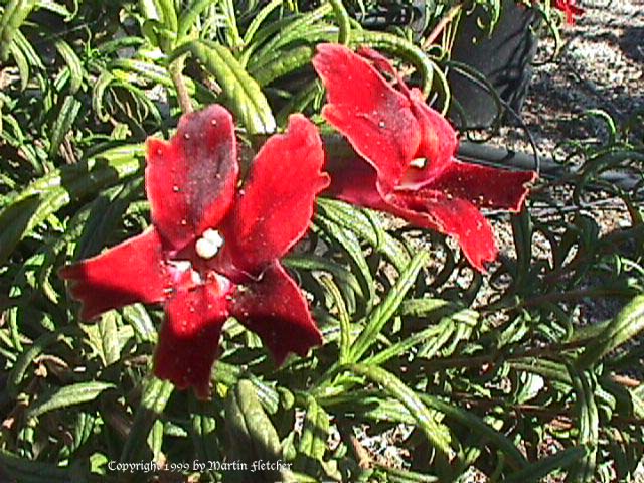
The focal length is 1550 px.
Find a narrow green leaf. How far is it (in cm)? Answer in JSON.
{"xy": [387, 307], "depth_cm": 31.8}
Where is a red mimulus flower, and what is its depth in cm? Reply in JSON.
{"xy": [213, 245], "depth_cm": 24.5}
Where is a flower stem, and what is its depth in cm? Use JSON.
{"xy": [180, 85], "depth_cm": 26.3}
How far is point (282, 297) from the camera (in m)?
0.243
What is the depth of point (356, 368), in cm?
30.6
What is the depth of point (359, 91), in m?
0.243
